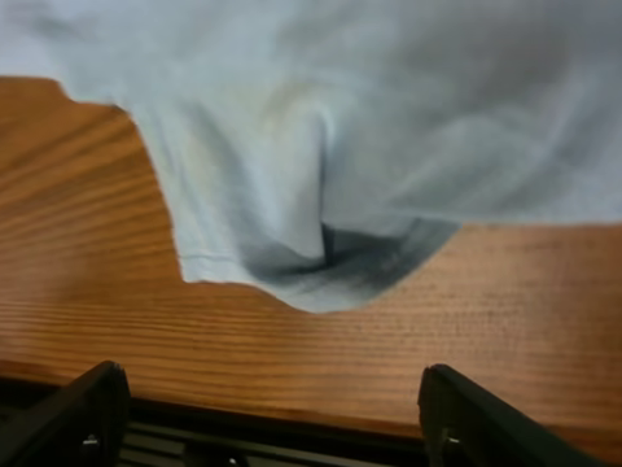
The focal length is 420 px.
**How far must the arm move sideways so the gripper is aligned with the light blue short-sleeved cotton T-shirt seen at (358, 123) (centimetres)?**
right: 3.2

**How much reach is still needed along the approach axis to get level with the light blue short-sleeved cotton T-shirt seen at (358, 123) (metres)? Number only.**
0.089

